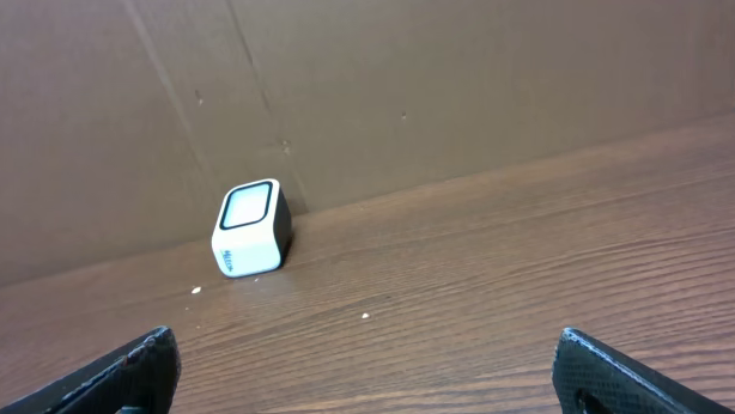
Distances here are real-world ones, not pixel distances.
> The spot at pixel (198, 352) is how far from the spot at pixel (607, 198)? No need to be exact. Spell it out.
four hundred ninety-seven millimetres
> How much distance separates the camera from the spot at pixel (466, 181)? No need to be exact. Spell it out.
six hundred six millimetres
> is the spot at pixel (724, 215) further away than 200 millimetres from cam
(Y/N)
Y
